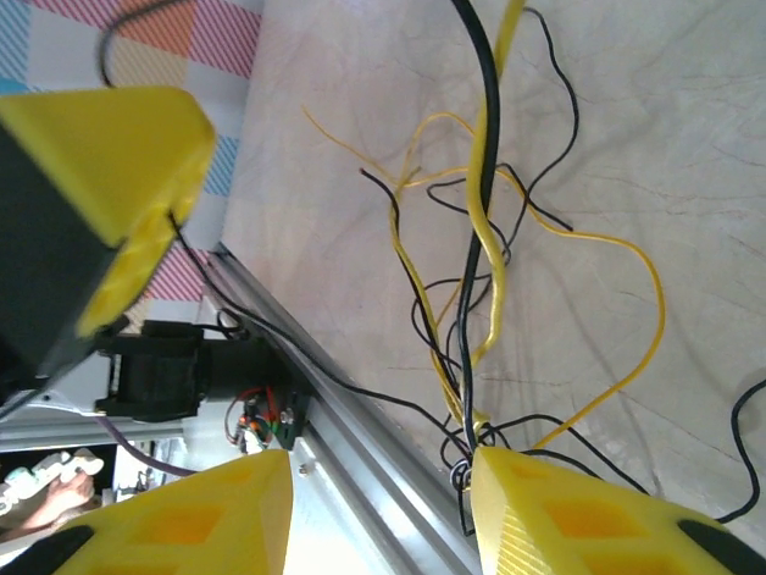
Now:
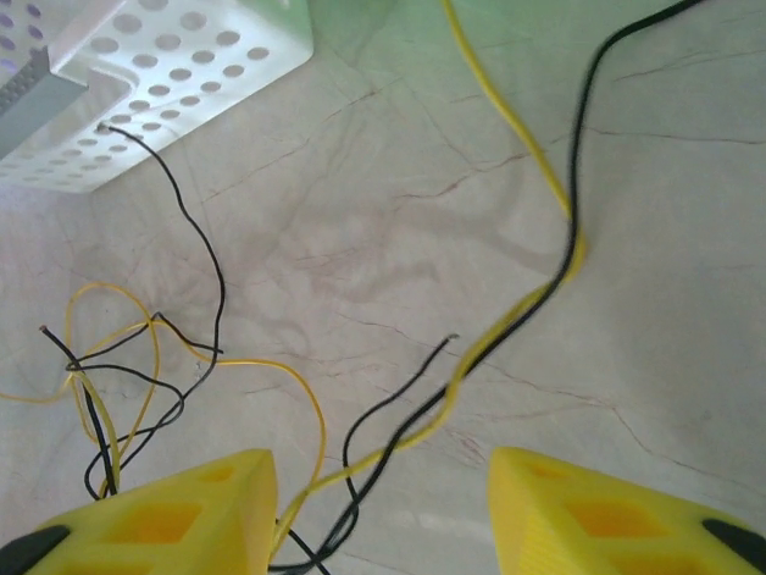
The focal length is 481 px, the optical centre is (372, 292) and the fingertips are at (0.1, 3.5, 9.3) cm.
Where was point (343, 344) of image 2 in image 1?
[704, 182]
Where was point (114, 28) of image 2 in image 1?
out of view
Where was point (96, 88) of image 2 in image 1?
out of view
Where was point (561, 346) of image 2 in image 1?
out of view
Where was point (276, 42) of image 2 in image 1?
out of view
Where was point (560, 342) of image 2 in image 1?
out of view
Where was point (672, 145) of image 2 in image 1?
out of view
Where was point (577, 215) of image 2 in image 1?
out of view
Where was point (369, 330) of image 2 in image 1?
[750, 171]
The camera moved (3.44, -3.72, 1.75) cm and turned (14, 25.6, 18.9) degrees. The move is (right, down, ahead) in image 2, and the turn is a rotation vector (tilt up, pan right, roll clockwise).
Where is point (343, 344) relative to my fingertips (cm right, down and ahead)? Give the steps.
Match in image 1: (704, 182)
Lens distortion: small
Corrected for the turn = (704, 182) rotated by (-14, -25.6, -18.9) degrees = (420, 258)
Shift in y = 258 - 344 = -86 px
Pixels from centre = 258 - 292 = -34 px
Depth = (focal length * move down - pixels from centre * move ahead) / shift = (481 * (-3.72) - (-34) * 1.75) / (-86) = (-1789.32 - (-59.5)) / (-86) = -1729.82 / (-86) = 20.1 cm
Right of the camera = (x - centre x) * depth / focal length = (343 - 372) * 20.1 / 481 = -1.2 cm
Down from the camera = (y - centre y) * depth / focal length = (344 - 292) * 20.1 / 481 = 2.2 cm
Offset = (right, down, depth) - fingertips = (-1.2, 2.2, 20.1) - (0.1, 3.5, 9.3) = (-1.3, -1.3, 10.8) cm
If I closed now, would that point be between the fingertips? no
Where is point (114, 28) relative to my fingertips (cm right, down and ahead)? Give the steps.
Match in image 1: out of view, so can't triangulate
Estimated depth ≈ 15.2 cm
Right of the camera ≈ -8.3 cm
Down from the camera ≈ -8.4 cm
Offset = (right, down, depth) - fingertips = (-8.3, -8.4, 15.2) - (0.1, 3.5, 9.3) = (-8.4, -11.9, 5.9) cm
If I closed now, would that point be between the fingertips? no
